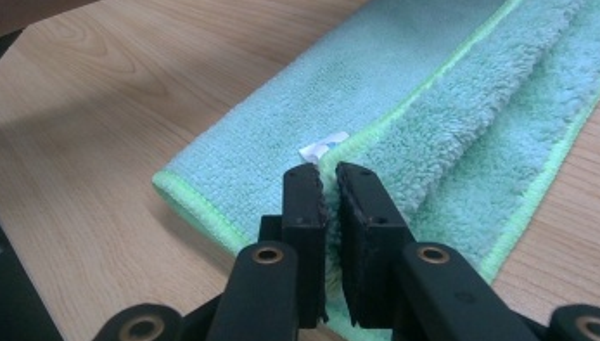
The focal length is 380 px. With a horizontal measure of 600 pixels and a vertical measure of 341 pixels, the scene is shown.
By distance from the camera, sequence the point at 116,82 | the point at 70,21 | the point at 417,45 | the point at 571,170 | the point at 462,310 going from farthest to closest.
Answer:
the point at 70,21 → the point at 116,82 → the point at 417,45 → the point at 571,170 → the point at 462,310

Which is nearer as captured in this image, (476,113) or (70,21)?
(476,113)

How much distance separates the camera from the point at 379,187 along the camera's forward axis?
8.9cm

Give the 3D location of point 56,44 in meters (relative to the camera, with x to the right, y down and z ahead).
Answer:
(-0.180, -0.093, 0.274)

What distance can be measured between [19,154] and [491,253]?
0.735 ft

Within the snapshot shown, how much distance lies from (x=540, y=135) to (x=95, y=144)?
7.90 inches

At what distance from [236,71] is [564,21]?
168mm

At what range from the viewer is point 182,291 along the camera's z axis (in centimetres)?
13.1

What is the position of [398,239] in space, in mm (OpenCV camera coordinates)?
(19, 14, 73)

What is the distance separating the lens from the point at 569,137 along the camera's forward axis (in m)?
0.144

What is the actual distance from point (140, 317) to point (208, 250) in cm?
8.5

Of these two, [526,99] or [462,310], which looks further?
[526,99]

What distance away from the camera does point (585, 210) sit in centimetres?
12.8

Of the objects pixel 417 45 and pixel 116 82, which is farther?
pixel 116 82

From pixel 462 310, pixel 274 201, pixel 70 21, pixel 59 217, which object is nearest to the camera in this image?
pixel 462 310

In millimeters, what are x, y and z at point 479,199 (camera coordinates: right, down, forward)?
(56, 9, 118)

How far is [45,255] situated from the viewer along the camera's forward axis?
0.494ft

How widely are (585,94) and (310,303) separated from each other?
0.499 feet

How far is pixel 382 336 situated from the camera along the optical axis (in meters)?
0.089

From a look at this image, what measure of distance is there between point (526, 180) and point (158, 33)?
0.785 ft

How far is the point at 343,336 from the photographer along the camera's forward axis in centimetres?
10.0

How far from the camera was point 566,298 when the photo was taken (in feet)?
0.364

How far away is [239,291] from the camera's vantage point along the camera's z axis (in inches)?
2.39
